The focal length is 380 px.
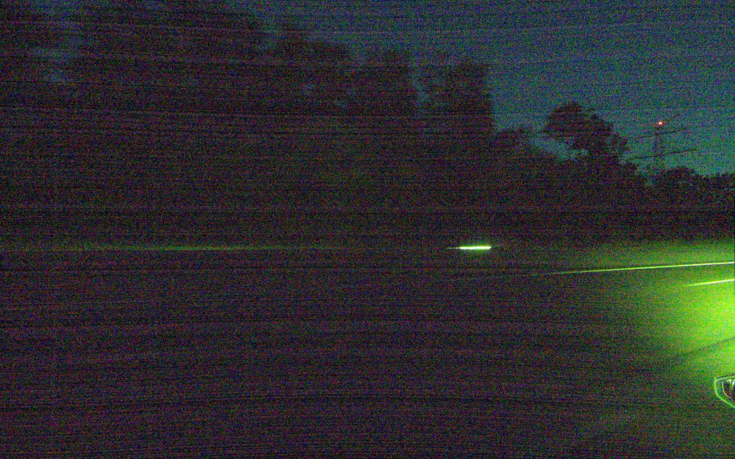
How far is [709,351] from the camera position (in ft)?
16.3

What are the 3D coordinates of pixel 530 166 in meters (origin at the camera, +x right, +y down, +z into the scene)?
(19.94, -7.91, 46.82)

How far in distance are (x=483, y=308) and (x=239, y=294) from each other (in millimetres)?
5226

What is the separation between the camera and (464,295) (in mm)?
8935

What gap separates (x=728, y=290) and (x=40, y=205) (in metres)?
36.4

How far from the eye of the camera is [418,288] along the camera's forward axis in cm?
985

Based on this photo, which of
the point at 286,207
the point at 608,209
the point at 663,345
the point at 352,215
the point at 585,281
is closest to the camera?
the point at 663,345

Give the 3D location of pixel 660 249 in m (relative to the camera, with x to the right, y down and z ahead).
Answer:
(16.37, 0.92, 21.27)

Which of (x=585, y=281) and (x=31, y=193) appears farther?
(x=31, y=193)

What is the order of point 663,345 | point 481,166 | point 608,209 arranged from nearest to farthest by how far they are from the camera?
1. point 663,345
2. point 481,166
3. point 608,209

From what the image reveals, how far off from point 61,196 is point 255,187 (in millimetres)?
13331

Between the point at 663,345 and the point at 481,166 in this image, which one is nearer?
the point at 663,345

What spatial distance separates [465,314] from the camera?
6928 millimetres

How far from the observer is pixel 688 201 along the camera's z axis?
71785 mm

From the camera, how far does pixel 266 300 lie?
7747 mm

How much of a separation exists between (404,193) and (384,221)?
3.45 m

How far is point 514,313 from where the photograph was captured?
704cm

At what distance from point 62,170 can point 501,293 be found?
34.9 metres

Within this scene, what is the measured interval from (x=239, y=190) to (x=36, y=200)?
13.1 m

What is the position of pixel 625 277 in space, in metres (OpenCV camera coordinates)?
(9.02, 1.54, 13.33)

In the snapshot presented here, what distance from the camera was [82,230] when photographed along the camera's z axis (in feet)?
87.5

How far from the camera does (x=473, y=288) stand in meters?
10.1

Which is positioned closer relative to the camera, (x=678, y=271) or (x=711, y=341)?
(x=711, y=341)
